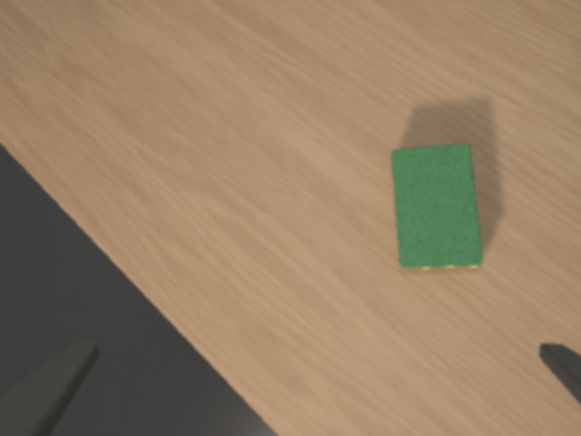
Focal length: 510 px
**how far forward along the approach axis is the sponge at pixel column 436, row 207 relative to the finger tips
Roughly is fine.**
roughly 27 centimeters

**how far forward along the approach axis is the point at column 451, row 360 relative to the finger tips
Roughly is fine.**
roughly 25 centimeters

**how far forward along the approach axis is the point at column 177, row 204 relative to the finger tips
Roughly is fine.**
roughly 36 centimeters

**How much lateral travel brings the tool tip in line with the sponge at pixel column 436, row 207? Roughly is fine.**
right by 11 centimeters

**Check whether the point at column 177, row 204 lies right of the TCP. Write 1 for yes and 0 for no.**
0

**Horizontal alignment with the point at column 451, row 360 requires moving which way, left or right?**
right

